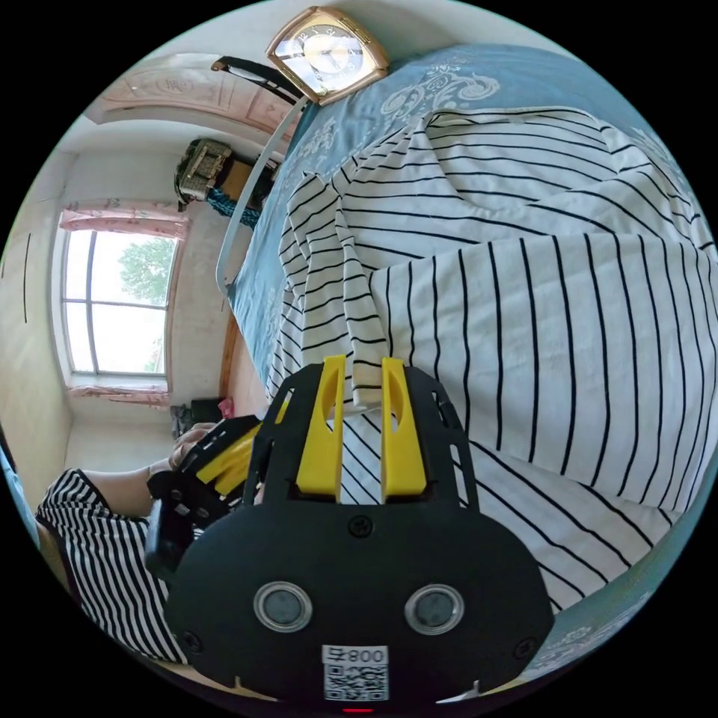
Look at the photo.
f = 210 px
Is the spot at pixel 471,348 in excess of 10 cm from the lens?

yes

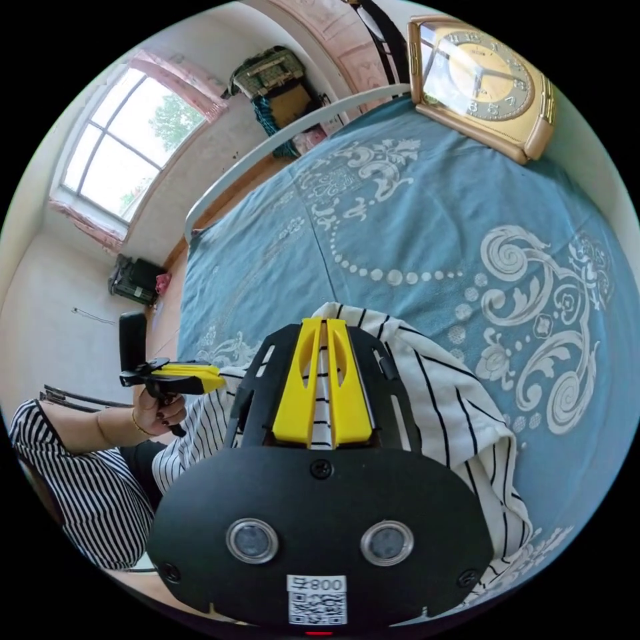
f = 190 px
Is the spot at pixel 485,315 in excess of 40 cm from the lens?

no

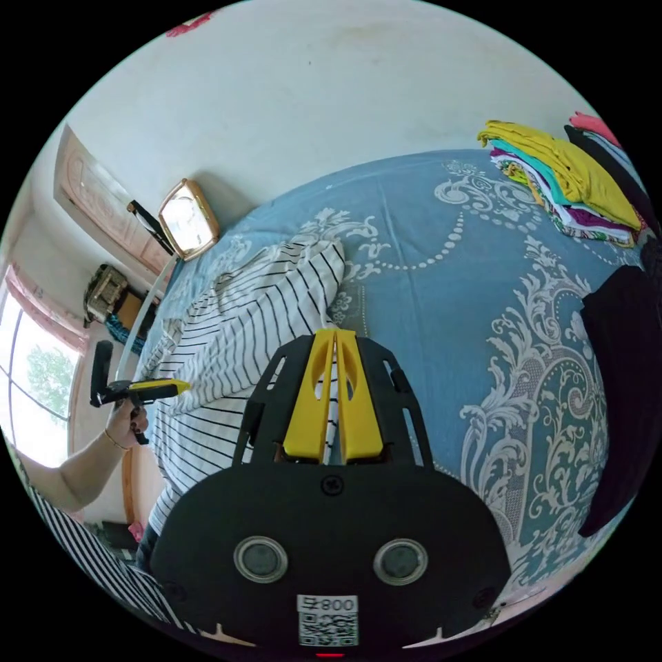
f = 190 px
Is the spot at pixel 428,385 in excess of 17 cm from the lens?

yes

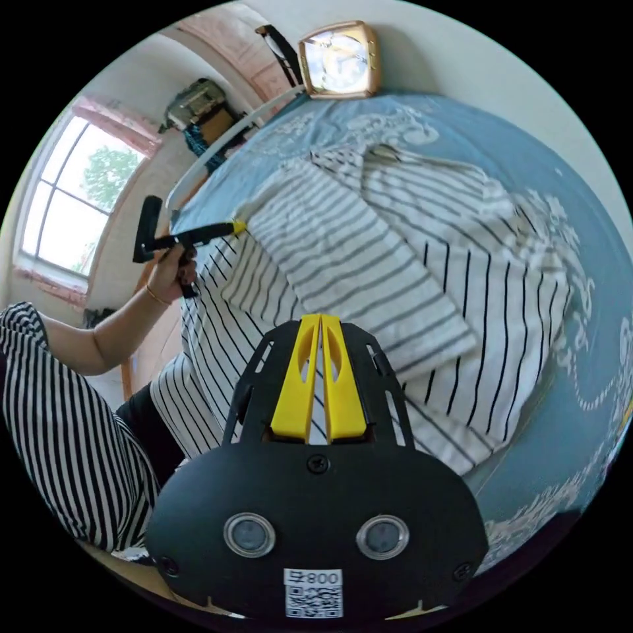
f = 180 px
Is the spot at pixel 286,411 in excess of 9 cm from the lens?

no

